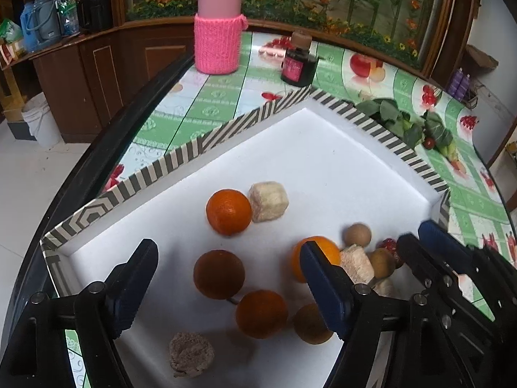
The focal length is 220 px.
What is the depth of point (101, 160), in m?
0.192
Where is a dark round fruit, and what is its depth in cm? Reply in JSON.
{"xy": [219, 274], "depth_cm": 11.8}
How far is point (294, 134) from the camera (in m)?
0.240
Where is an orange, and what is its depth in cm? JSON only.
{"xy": [228, 211], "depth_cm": 14.4}
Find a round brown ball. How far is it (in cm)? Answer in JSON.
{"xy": [358, 235], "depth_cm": 15.2}
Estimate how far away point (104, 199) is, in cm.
13.6
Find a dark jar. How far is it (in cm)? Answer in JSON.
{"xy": [298, 66], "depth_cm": 30.8}
